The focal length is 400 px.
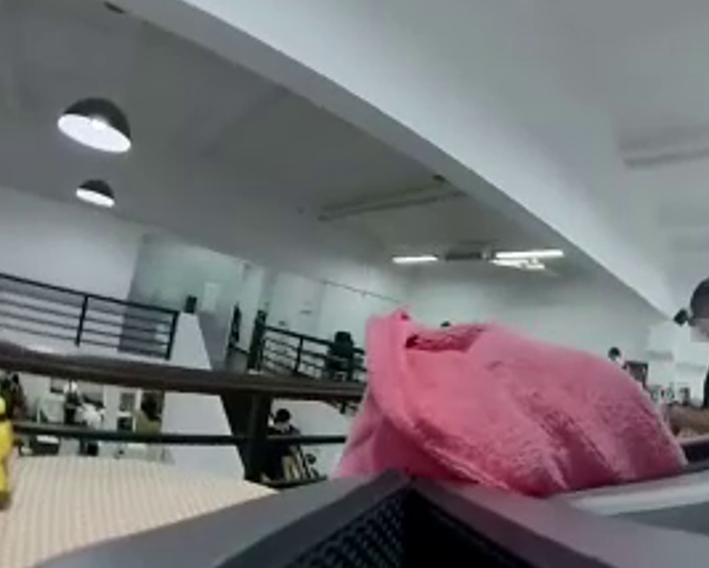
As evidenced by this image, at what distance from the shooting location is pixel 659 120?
331.6 cm

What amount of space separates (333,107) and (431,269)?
704.3cm

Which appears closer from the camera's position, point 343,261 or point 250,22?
point 250,22

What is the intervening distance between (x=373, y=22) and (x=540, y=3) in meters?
1.801

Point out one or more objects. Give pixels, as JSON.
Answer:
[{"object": "cloth", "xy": [503, 418]}]

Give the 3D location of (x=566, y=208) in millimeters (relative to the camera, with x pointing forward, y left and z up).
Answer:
(2990, -1734, 632)

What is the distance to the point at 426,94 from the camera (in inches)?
79.37

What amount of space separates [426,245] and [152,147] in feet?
18.061

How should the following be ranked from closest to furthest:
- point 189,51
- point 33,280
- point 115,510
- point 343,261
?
point 115,510, point 189,51, point 33,280, point 343,261

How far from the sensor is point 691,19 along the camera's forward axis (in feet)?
6.985

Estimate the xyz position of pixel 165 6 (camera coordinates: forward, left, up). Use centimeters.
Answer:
(128.5, 72.9, 102.8)

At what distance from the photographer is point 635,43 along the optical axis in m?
2.587

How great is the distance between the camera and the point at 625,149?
3911mm

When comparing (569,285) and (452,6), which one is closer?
(452,6)

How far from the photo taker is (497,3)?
260.5 centimetres

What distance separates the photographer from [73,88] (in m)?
4.868

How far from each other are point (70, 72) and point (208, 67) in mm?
2073

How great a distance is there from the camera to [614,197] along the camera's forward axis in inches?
151.67
